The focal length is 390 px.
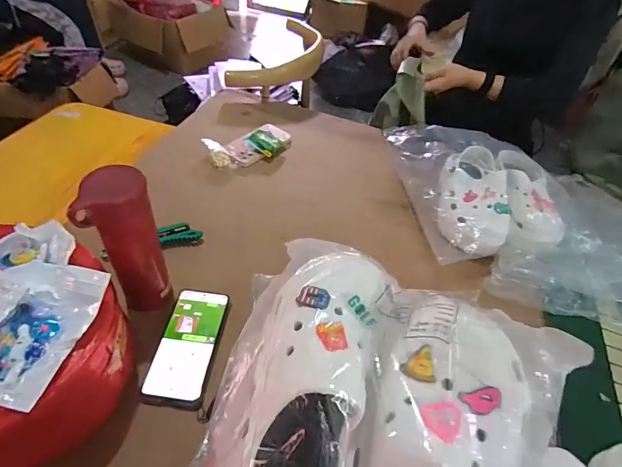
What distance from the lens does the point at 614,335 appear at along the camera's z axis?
0.626 m

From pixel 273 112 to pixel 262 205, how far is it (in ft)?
1.070

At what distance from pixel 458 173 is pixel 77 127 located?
832 mm

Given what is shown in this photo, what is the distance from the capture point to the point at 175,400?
19.02 inches

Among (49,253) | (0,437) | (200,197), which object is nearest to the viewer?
(0,437)

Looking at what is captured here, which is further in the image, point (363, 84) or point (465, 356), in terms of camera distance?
point (363, 84)

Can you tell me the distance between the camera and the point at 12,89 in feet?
5.511

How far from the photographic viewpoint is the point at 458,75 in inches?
37.75

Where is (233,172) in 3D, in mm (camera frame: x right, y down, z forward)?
(-164, -128, 823)

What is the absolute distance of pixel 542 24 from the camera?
1014mm

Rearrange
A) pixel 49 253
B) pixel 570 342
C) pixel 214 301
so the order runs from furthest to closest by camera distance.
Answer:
pixel 214 301 → pixel 49 253 → pixel 570 342

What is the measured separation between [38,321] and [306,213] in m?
0.538

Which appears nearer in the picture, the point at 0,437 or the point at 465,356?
the point at 465,356

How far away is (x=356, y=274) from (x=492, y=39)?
110.7 cm

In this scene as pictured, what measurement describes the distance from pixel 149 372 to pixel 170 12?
8.518 ft

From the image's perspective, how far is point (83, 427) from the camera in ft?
1.409

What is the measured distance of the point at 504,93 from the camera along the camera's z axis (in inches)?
44.57

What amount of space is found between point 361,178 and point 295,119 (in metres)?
0.273

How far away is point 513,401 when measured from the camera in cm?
27.7

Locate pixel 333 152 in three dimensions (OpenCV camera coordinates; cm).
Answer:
(5.2, -18.7, 89.7)

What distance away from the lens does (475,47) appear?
1183 mm

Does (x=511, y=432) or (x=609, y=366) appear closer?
(x=511, y=432)

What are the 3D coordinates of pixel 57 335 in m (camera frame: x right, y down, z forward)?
(-0.254, 0.102, 0.389)
